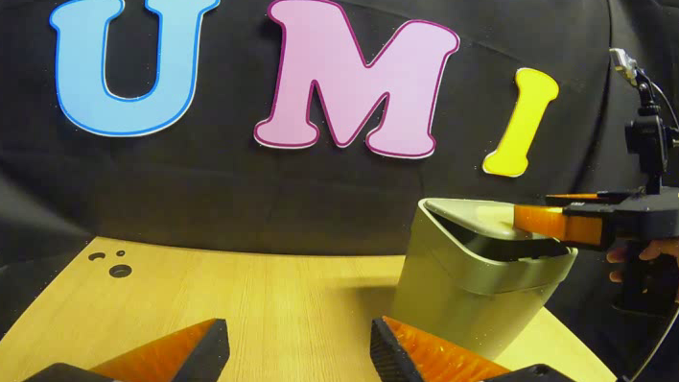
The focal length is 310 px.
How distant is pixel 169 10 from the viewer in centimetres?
35.3

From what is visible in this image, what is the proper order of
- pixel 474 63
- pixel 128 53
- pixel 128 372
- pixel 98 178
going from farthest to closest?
pixel 474 63 → pixel 98 178 → pixel 128 53 → pixel 128 372

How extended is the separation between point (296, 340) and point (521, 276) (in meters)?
0.362

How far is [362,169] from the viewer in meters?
0.598

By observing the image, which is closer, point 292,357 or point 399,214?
point 292,357

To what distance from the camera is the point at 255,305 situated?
1.692 ft

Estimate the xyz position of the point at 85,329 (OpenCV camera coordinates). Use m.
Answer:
(-0.405, 0.269, 0.325)

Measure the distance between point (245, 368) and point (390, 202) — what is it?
1.519 ft

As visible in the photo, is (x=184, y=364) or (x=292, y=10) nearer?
(x=184, y=364)

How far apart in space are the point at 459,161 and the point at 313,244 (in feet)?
1.253

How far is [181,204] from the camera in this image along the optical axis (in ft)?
1.776

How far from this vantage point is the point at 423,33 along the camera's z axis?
49.0 cm

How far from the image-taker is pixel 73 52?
32.0 centimetres

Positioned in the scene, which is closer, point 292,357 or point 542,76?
point 292,357

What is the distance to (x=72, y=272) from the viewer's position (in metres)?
0.438

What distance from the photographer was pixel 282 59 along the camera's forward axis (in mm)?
450

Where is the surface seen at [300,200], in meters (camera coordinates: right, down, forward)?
(-0.076, 0.020, 0.598)

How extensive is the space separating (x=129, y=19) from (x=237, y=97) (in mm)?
253

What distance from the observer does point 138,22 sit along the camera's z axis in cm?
34.6

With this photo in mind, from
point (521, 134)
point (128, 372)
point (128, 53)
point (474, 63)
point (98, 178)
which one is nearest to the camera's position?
point (128, 372)

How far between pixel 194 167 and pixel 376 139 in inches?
13.41

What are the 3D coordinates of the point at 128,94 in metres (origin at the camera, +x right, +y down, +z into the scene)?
(-0.342, -0.183, 0.395)

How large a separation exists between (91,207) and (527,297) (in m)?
0.786
